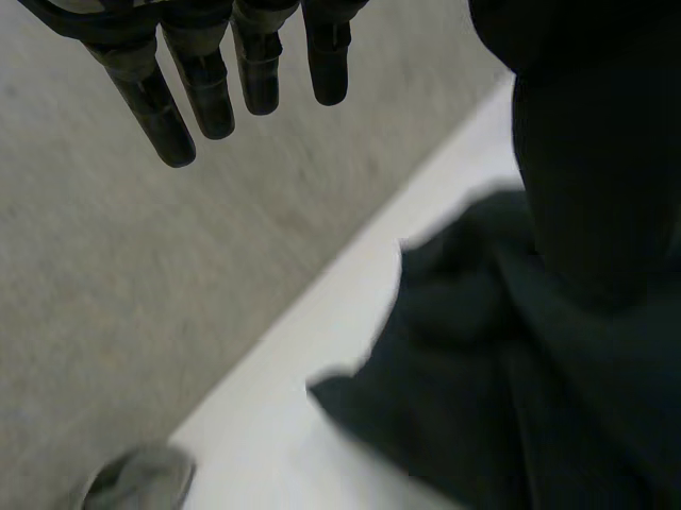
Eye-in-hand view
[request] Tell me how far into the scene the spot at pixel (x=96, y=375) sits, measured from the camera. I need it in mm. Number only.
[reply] 593
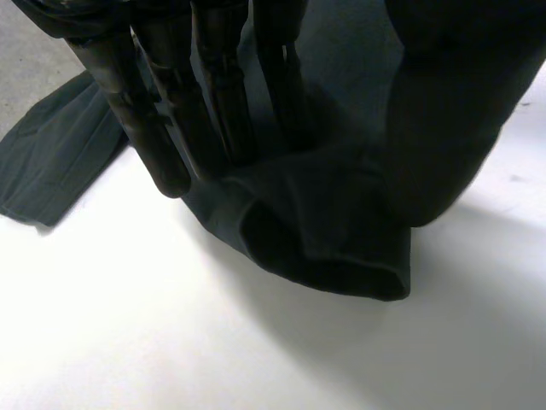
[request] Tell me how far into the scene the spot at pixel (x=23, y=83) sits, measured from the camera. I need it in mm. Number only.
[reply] 623
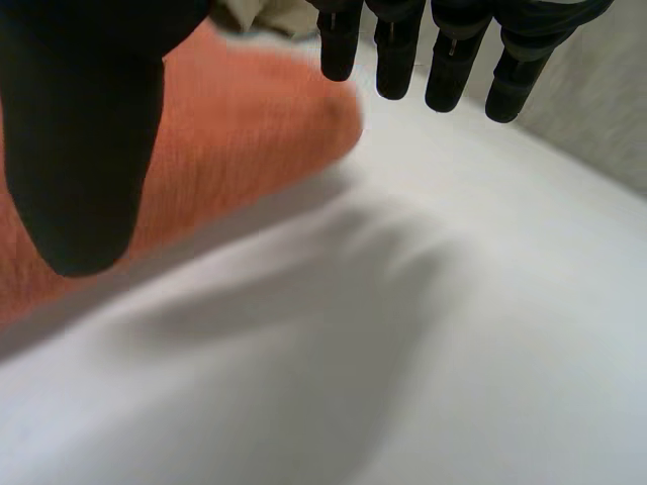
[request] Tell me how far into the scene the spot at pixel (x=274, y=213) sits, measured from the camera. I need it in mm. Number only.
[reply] 215
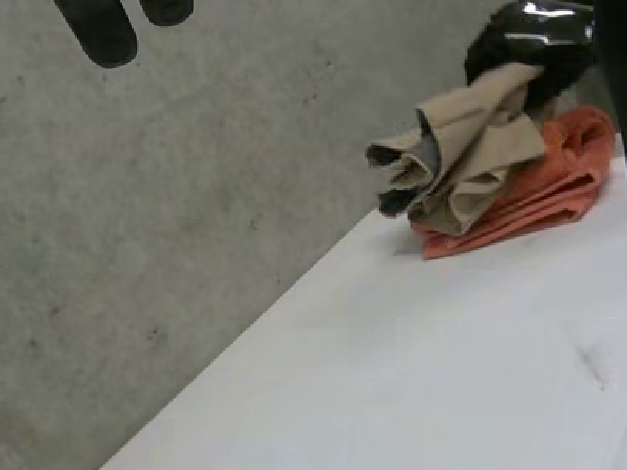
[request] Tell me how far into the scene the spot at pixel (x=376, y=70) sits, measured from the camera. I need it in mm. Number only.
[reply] 1072
